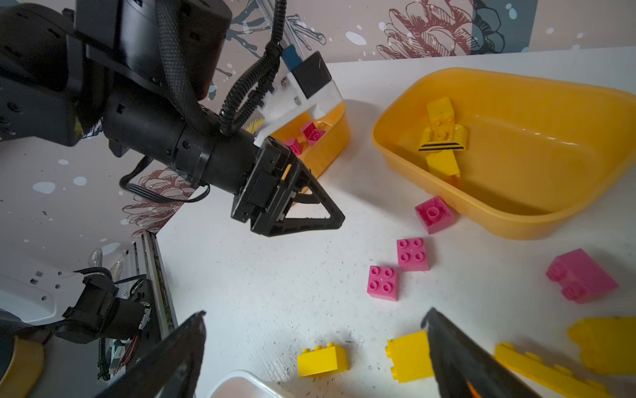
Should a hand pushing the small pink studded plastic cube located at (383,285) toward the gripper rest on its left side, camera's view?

no

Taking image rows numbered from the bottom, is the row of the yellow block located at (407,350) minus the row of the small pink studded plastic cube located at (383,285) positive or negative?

negative

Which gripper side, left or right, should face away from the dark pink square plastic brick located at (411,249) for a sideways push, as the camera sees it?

left

